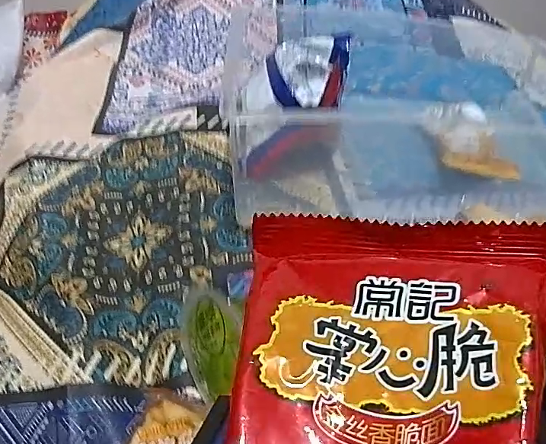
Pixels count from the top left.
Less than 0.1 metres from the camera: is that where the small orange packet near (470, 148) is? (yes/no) No.
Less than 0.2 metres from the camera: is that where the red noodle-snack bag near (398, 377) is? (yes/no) Yes.
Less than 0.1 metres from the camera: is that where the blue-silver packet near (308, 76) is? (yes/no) No.
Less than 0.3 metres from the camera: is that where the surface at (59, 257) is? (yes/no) Yes.
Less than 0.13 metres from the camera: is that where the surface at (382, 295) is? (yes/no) Yes.
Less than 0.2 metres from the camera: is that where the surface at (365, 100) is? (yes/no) No.
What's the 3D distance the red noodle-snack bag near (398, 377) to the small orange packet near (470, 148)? About 0.165 metres.
